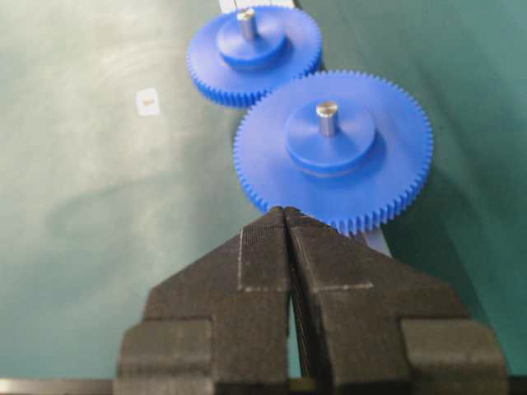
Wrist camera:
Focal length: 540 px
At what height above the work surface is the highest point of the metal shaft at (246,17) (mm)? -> 80 mm
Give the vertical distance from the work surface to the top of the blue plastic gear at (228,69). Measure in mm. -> 66 mm
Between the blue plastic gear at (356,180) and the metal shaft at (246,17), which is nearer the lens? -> The blue plastic gear
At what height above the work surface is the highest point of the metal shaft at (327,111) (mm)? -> 79 mm
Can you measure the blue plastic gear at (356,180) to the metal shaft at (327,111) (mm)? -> 43 mm
